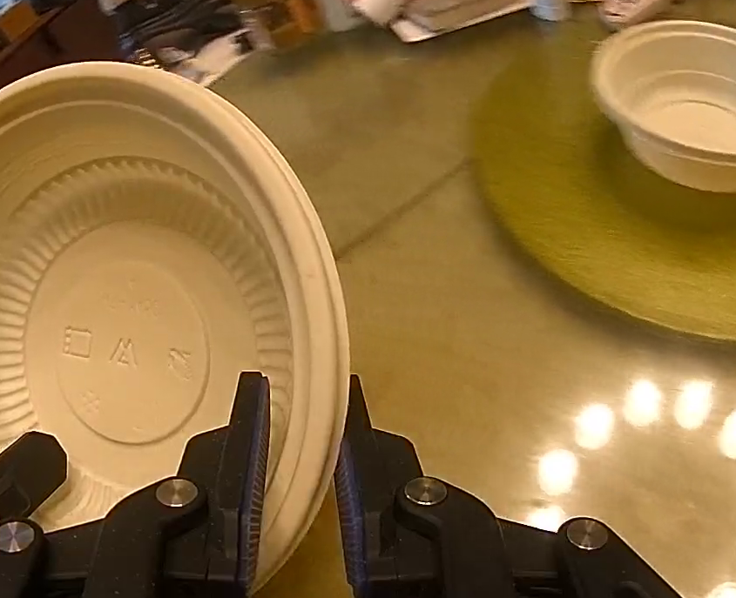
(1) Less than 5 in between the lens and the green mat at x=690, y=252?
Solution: No
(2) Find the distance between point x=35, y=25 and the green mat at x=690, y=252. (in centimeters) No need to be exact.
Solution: 147 cm
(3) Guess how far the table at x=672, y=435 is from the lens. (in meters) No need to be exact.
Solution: 0.23 m
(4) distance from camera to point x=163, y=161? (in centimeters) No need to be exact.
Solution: 14 cm
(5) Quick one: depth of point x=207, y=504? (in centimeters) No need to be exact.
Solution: 8 cm
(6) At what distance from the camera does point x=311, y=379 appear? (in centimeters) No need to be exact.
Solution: 10 cm
